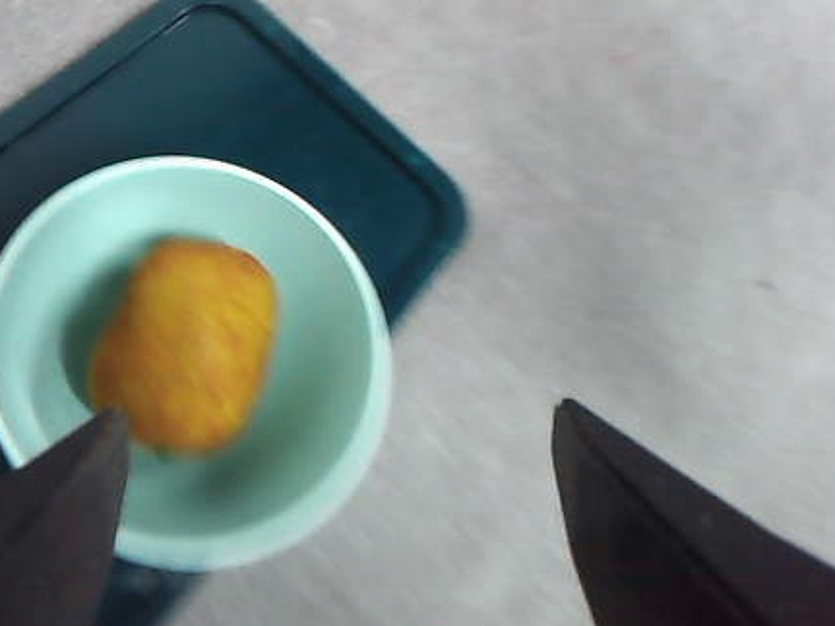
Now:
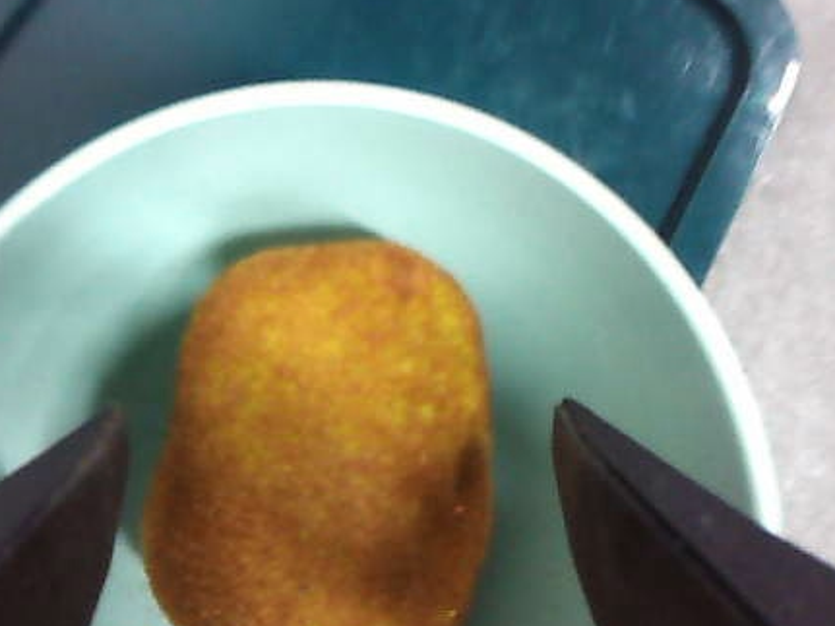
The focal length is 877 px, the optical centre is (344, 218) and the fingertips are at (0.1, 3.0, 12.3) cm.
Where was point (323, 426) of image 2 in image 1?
[200, 315]
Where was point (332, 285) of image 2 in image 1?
[214, 258]
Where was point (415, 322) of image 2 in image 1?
[251, 284]
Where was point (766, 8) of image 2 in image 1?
[459, 204]
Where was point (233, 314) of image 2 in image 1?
[166, 258]
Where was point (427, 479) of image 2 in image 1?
[242, 352]
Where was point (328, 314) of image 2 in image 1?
[211, 269]
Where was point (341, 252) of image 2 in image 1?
[219, 248]
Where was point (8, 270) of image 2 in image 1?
[63, 221]
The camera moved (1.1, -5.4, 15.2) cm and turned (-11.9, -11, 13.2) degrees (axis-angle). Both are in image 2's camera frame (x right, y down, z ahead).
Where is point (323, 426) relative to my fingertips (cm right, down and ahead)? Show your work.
In image 1: (200, 315)
Lens distortion: small
Without the rotation = (200, 315) rotated by (11.9, 11, -13.2) degrees = (374, 144)
Parallax in y = 144 − 426 = -282 px
Pixels from centre = 144 − 218 = -74 px
Depth = (focal length × move down − pixels from centre × move ahead) / parallax = (877 × (-5.4) − (-74) × 15.2) / (-282) = (-4735.8 − (-1124.8)) / (-282) = -3611 / (-282) = 12.8 cm
Right of the camera = (x − centre x) × depth / focal length = (323 − 344) × 12.8 / 877 = -0.3 cm
Down from the camera = (y − centre y) × depth / focal length = (426 − 218) × 12.8 / 877 = 3.0 cm
Offset = (right, down, depth) − fingertips = (-0.3, 3.0, 12.8) − (0.1, 3.0, 12.3) = (-0.4, 0.0, 0.5) cm
Between the fingers? yes
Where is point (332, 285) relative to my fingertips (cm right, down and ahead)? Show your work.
In image 1: (214, 258)
Lens distortion: small
Without the rotation = (214, 258) rotated by (11.9, 11, -13.2) degrees = (373, 86)
Parallax in y = 86 − 285 = -199 px
Pixels from centre = 86 − 218 = -132 px
Depth = (focal length × move down − pixels from centre × move ahead) / parallax = (877 × (-5.4) − (-132) × 15.2) / (-199) = (-4735.8 − (-2006.4)) / (-199) = -2729.4 / (-199) = 13.7 cm
Right of the camera = (x − centre x) × depth / focal length = (332 − 344) × 13.7 / 877 = -0.2 cm
Down from the camera = (y − centre y) × depth / focal length = (285 − 218) × 13.7 / 877 = 1.0 cm
Offset = (right, down, depth) − fingertips = (-0.2, 1.0, 13.7) − (0.1, 3.0, 12.3) = (-0.3, -2.0, 1.4) cm
Between the fingers? no
